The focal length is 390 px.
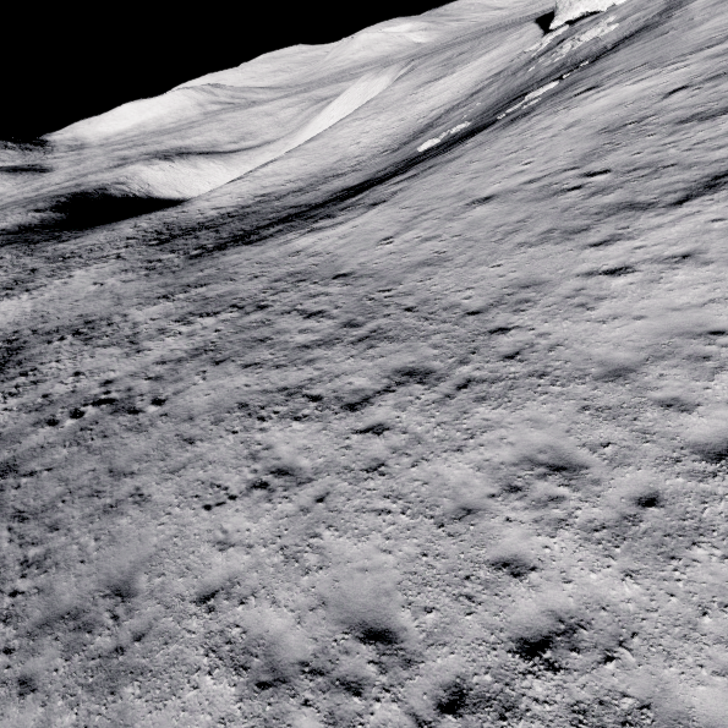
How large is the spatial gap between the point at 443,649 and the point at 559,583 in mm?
1946

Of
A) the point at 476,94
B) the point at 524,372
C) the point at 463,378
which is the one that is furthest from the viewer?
the point at 476,94

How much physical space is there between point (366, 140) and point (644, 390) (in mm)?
52323

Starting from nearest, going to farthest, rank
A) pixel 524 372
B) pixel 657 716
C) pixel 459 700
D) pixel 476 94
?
pixel 657 716
pixel 459 700
pixel 524 372
pixel 476 94

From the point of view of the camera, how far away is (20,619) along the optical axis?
8577 millimetres

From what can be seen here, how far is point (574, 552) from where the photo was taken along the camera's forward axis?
5.99m

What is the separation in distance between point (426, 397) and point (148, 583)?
23.9 feet

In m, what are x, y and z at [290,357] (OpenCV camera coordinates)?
(-2.48, -0.22, 13.21)

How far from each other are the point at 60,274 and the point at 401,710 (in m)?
48.9

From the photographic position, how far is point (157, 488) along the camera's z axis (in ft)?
34.4

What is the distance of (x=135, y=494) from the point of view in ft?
34.7

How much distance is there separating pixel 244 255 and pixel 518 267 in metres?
19.9

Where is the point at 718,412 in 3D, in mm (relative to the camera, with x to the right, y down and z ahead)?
(5997, 820, 6653)

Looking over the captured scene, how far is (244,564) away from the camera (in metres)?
7.85

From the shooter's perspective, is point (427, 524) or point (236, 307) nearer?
point (427, 524)

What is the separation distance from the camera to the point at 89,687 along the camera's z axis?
700 centimetres

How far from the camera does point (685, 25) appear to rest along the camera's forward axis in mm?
21373

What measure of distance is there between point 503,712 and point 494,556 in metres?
1.93

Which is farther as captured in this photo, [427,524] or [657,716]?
[427,524]

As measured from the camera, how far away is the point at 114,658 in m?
7.26

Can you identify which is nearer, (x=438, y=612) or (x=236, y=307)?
(x=438, y=612)

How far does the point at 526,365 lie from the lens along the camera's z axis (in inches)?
355

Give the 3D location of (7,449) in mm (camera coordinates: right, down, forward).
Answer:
(-13371, 3202, 14669)
